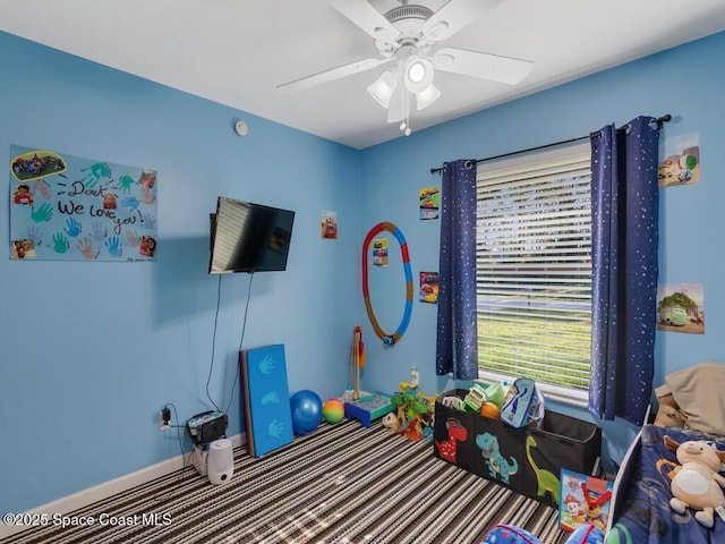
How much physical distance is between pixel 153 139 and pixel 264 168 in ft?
2.62

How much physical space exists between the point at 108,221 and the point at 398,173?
7.41ft

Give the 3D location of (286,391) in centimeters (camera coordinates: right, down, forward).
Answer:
(-60, 94, 289)

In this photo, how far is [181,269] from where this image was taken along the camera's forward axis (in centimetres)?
248

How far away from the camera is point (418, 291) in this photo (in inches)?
126

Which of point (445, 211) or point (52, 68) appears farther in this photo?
point (445, 211)

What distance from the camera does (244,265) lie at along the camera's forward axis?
8.18 ft

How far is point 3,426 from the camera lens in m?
1.85

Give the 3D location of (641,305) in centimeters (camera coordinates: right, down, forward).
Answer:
(153, 18, 201)

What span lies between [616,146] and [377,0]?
5.07 feet

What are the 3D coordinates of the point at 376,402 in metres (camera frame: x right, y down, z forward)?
(0.13, 1.18, 3.33)

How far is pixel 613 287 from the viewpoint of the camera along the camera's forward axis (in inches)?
81.9

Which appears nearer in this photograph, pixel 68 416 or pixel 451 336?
pixel 68 416

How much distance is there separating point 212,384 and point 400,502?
1484 mm

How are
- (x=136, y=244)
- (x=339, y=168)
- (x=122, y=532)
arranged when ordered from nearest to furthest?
1. (x=122, y=532)
2. (x=136, y=244)
3. (x=339, y=168)

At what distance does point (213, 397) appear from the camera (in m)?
2.64

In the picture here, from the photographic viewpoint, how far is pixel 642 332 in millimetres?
2010

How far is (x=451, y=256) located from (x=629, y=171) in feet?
4.01

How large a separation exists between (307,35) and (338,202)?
1.69 meters

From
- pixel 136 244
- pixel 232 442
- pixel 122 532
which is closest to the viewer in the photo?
pixel 122 532

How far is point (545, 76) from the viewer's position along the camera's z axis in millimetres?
2283

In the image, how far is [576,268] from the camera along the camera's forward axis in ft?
7.79

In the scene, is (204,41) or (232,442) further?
(232,442)
